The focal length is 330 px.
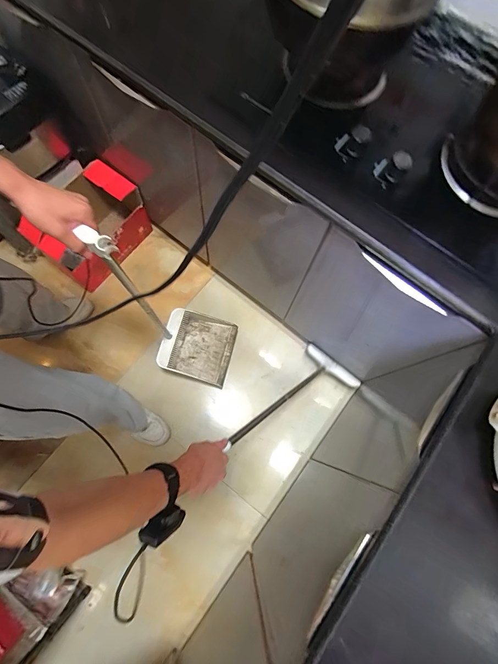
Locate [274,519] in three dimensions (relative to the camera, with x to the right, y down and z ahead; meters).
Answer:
(0.087, 0.651, 1.160)

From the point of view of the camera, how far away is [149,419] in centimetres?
118.3

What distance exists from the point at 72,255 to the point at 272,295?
0.90m

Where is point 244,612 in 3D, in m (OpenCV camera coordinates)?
(-0.013, 0.860, 1.025)

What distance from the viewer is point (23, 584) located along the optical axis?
2.984ft

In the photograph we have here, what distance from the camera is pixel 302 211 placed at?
1291 millimetres

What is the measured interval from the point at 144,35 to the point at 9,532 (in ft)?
4.27

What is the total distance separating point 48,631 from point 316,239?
145.4 centimetres

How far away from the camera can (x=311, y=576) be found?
101.1cm

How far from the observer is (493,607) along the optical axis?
736 mm

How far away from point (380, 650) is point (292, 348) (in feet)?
2.87

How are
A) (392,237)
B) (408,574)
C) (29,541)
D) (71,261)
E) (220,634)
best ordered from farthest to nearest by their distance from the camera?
(71,261) > (220,634) > (408,574) > (392,237) > (29,541)

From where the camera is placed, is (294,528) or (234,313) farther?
(234,313)

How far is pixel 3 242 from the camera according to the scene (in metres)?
1.34

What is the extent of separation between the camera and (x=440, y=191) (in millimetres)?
828

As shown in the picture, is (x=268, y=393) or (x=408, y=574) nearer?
(x=408, y=574)

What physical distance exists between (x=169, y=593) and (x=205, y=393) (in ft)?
2.13

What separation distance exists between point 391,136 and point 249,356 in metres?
0.87

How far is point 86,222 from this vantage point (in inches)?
19.44

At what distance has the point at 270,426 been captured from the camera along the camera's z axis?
1271 mm

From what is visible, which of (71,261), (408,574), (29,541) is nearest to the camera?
(29,541)

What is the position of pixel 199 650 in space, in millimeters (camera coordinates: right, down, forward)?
(-150, 963, 1011)
